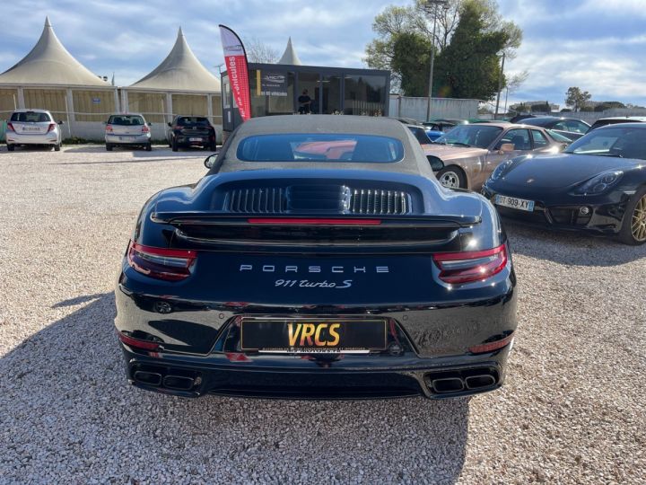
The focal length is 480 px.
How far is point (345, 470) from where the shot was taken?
77.6 inches

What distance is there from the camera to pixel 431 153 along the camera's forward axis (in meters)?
8.39

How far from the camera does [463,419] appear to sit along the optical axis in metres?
2.31

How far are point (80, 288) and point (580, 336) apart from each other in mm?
3853

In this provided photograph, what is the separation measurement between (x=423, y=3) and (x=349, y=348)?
54773 millimetres

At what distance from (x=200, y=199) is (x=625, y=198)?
5.23 metres

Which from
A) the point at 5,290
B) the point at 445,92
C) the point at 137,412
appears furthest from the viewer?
the point at 445,92

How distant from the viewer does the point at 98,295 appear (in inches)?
152

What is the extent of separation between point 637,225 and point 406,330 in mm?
5118

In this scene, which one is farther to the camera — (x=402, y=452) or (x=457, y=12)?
(x=457, y=12)

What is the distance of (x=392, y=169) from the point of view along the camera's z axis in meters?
2.61

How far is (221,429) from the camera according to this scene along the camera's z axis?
7.27 ft

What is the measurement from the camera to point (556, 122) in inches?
564

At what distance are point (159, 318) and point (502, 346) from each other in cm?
142

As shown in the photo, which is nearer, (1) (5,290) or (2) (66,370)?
(2) (66,370)

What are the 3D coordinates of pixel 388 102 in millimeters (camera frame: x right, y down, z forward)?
(2820, -6048, 20750)

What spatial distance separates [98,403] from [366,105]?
1948 centimetres

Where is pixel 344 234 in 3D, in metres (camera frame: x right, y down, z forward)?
(0.08, -0.03, 1.92)

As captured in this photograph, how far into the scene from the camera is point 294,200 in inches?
83.6

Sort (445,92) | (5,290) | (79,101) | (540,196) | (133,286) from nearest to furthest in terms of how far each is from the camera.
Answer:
(133,286), (5,290), (540,196), (79,101), (445,92)

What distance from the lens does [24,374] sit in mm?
2646

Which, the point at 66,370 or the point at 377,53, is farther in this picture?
the point at 377,53

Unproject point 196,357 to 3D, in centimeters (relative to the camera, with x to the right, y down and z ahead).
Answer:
(-50, 45, 190)
